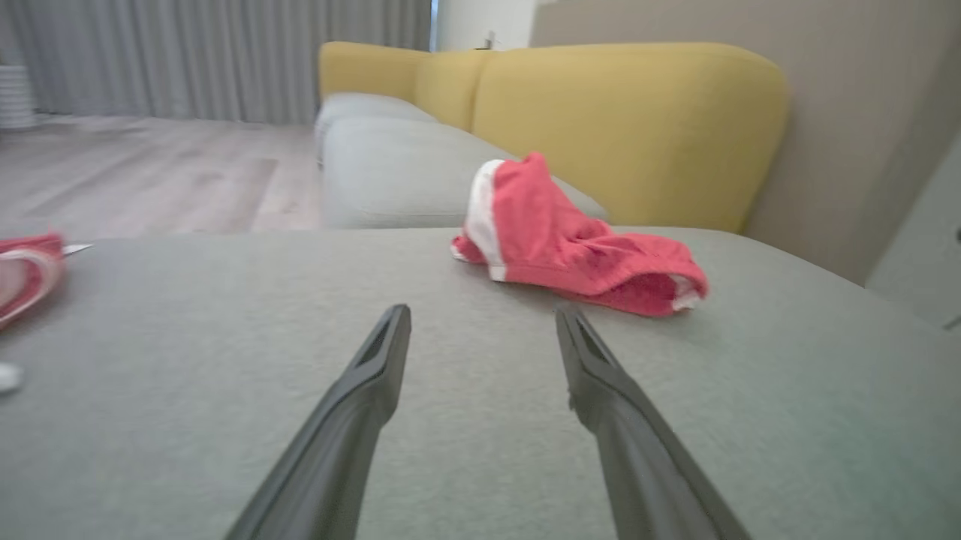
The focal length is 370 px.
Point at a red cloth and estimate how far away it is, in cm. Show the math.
Position in the image: (542, 246)
Edge pixels: (472, 190), (675, 311)
Span in pixels = sqrt((675 - 472)**2 + (311 - 190)**2) = 236 px
Real span ~ 19.5 cm
Depth = focal length * real span / span in pixels = 370 * 19.5 / 236 = 30.6 cm
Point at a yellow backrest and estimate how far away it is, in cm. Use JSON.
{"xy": [652, 118], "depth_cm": 74.3}
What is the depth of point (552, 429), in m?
0.205
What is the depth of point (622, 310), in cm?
31.3
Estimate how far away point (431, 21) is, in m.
3.179
